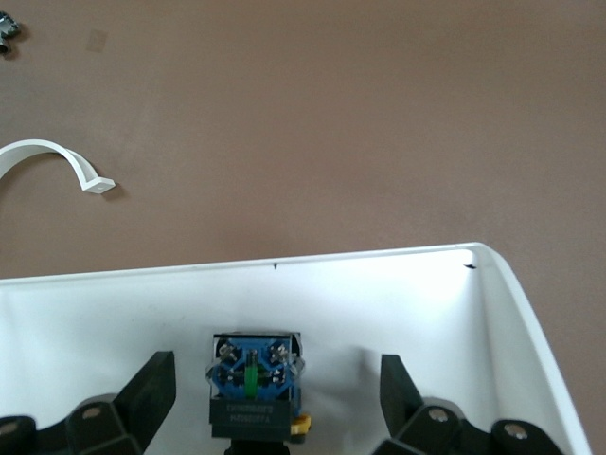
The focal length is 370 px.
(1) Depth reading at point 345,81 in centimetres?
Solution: 41.5
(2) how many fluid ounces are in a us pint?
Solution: 16 fluid ounces
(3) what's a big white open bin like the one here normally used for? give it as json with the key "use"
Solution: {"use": "holding or storing things"}
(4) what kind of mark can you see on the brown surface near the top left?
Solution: a faint darker rectangular patch
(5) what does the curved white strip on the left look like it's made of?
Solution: plastic
